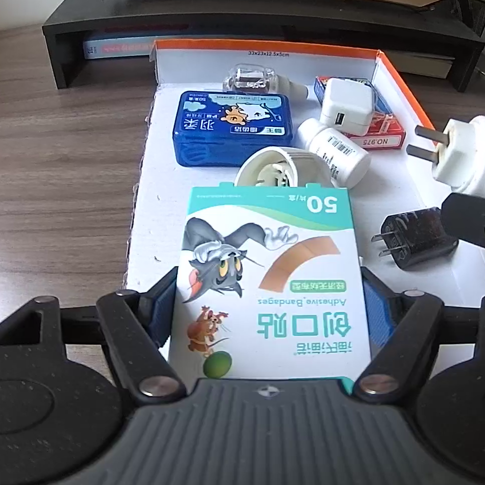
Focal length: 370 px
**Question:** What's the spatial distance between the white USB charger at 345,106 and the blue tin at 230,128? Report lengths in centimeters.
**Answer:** Close to 9.1cm.

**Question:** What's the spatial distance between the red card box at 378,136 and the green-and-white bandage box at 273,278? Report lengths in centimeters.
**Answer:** Close to 21.7cm.

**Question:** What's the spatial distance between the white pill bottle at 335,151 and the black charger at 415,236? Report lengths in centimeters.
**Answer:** Close to 8.4cm.

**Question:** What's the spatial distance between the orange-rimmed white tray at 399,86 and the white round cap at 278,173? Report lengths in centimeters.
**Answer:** Close to 17.4cm.

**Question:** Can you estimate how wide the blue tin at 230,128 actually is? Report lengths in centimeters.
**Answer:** I'd say 8.8cm.

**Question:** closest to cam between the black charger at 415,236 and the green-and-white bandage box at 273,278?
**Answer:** The green-and-white bandage box is closer to the camera.

